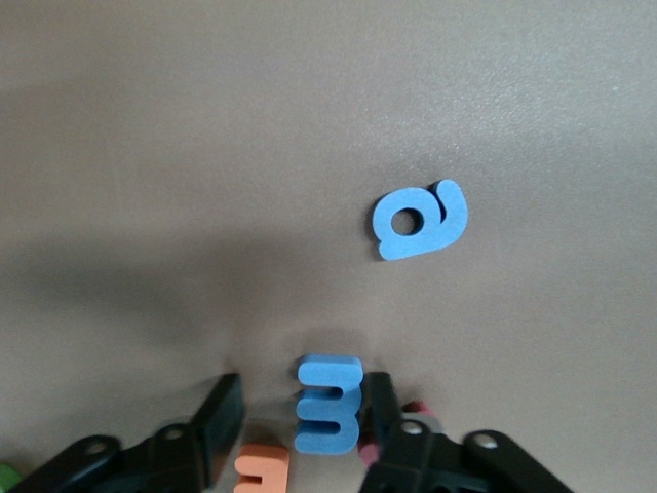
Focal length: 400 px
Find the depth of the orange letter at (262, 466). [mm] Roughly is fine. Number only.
150
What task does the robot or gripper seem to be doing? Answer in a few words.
Picking up foam letters
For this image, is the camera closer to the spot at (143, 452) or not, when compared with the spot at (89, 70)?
Yep.
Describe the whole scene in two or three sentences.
A black two-fingered gripper reaches in from the bottom of the view over a plain greyish-beige surface. A blue letter shaped like an m or a sideways E sits between its fingertips, with an orange piece and a partly hidden red piece close by. Another blue letter with a round hole lies by itself farther up, and a bit of green shows at the lower left corner.
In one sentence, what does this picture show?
It shows a black gripper over a plain surface with colourful letter-shaped pieces, two of them blue and clearly visible.
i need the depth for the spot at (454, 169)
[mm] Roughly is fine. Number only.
144
